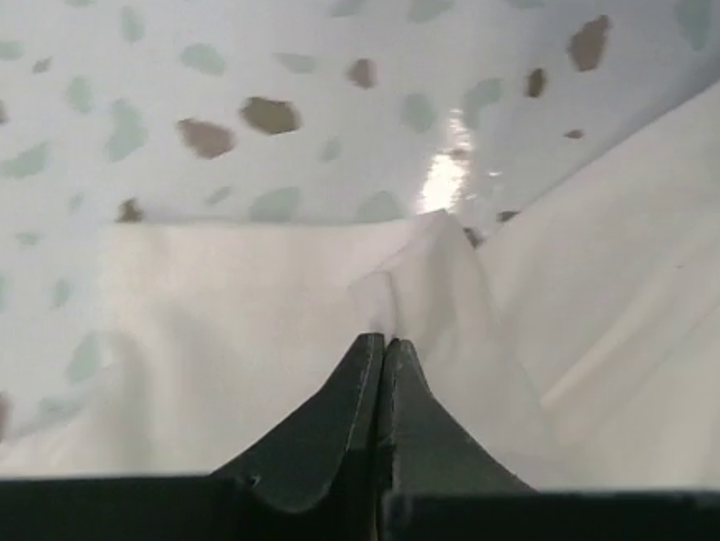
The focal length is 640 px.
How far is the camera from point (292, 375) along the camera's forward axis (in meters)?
0.207

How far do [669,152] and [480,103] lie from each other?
0.203ft

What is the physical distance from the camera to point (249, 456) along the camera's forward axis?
0.084 m

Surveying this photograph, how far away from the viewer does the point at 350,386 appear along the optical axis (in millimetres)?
110

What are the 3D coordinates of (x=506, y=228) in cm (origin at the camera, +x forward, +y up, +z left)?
(19.9, 1.3, -4.6)

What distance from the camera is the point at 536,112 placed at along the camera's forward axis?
0.668ft

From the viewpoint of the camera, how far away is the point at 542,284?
194mm

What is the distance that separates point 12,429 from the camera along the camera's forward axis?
0.220 meters

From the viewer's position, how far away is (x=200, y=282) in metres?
0.215

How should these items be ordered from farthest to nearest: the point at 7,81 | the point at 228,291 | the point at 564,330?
the point at 7,81, the point at 228,291, the point at 564,330

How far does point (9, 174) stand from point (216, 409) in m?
0.111

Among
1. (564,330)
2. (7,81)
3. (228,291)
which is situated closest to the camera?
(564,330)

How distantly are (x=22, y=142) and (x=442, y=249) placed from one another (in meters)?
0.152

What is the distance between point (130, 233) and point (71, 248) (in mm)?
21

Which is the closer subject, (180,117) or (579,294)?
(579,294)

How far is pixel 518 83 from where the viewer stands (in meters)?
0.206

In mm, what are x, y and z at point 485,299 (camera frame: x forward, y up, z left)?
(195, -9, -39)

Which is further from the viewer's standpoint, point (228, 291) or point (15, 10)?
point (15, 10)

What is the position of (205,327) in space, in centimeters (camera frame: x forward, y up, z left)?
(21.3, -1.8, 4.9)

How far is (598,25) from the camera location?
20.3cm

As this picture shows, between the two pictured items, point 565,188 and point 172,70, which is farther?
point 172,70

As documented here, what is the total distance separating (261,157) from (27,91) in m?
0.090

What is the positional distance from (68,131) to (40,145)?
11mm
